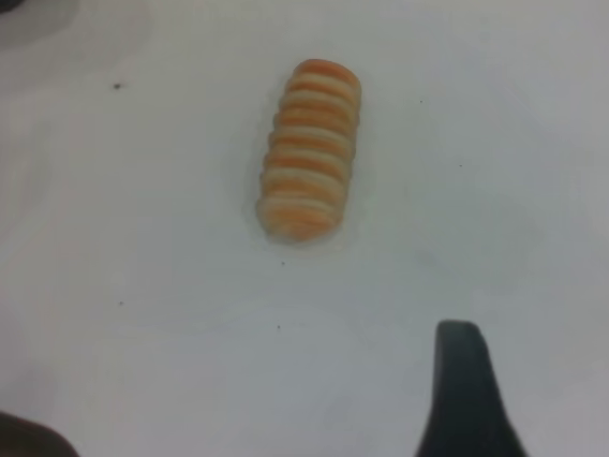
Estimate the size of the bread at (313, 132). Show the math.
Actual span ≈ 14.0 cm
Edges: (294, 241), (326, 61)
Apparent span = √((326 − 294)² + (241 − 61)²) = 183 px
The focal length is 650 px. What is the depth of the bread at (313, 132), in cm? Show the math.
Distance from the camera = focal length × actual span ÷ apparent span = 650 × 14.0 ÷ 183 = 49.7 cm
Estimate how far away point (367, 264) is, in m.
0.472
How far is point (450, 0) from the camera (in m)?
0.587
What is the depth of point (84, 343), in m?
0.421
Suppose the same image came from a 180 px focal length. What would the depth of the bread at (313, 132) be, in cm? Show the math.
Distance from the camera = focal length × actual span ÷ apparent span = 180 × 14.0 ÷ 183 = 13.8 cm
